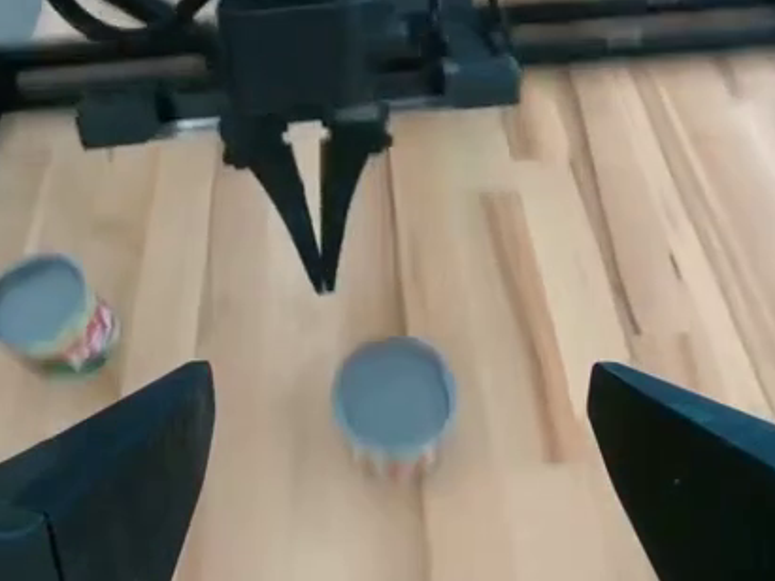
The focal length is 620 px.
Query: Do you see a can anywhere? (yes/no)
Result: Yes.
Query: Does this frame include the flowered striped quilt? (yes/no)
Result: No.
